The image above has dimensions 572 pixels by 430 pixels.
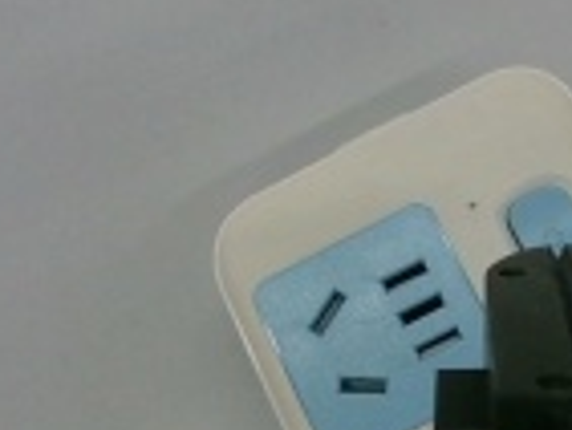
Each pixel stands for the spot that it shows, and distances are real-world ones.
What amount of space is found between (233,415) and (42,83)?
0.280ft

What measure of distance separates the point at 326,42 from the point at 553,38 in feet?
0.16

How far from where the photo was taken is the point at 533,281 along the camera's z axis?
0.10 m

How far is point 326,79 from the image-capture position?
7.59 inches

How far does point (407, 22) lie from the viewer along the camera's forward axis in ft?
0.62

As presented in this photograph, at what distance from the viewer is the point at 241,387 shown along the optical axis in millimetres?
183

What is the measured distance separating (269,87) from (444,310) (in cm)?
7.2

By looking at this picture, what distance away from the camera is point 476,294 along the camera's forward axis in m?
0.14

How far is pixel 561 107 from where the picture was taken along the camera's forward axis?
14.9 cm

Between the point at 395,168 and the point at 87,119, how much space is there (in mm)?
80

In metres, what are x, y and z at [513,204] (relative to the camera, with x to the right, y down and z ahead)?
(0.039, -0.002, 0.146)

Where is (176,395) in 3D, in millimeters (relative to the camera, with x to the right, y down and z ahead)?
(-21, 37, 186)

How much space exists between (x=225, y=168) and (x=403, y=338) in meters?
0.07

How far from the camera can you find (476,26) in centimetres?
18.6

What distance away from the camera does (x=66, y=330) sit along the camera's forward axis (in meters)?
0.20

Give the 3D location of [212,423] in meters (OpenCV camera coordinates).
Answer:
(-0.014, 0.042, 0.183)

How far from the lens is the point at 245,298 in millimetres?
156
